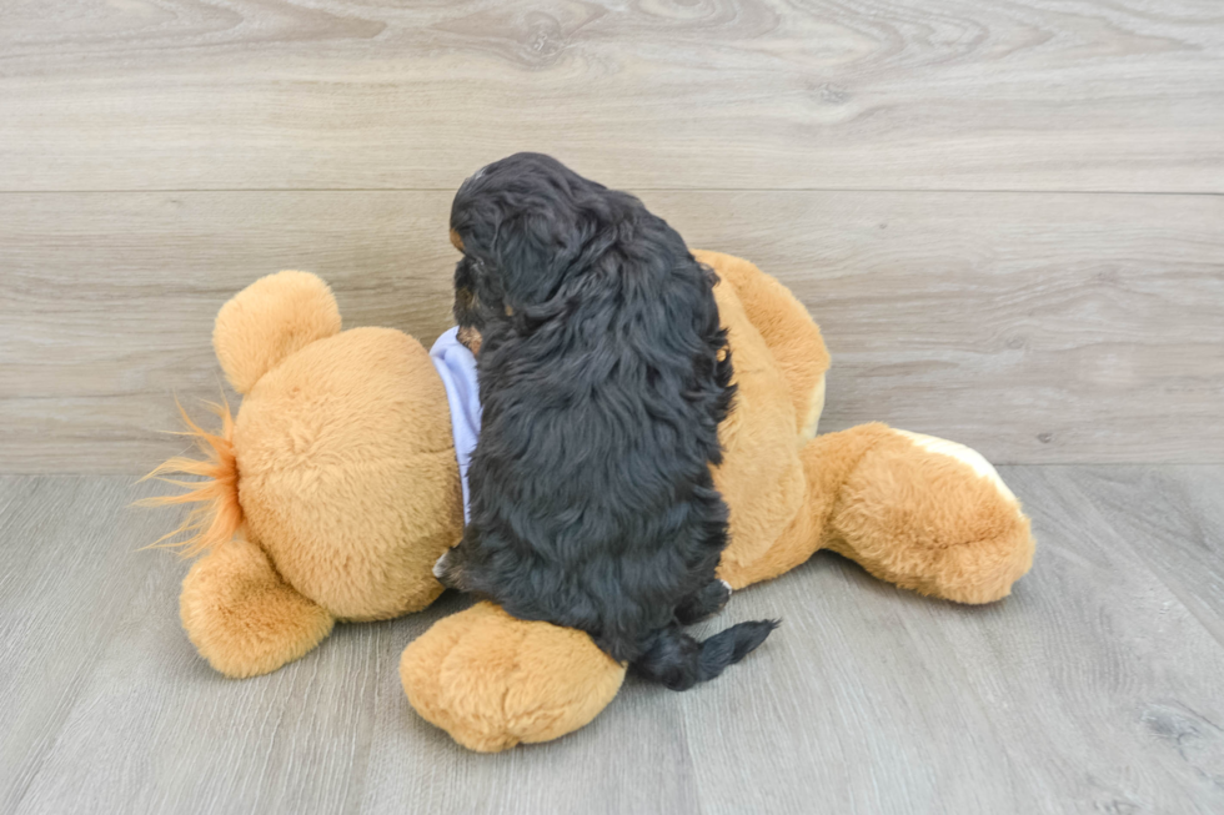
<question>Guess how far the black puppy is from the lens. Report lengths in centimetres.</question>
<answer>54.1 cm</answer>
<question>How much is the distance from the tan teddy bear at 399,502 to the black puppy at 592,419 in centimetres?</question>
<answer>12.6 cm</answer>
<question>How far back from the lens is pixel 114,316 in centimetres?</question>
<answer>76.8 cm</answer>
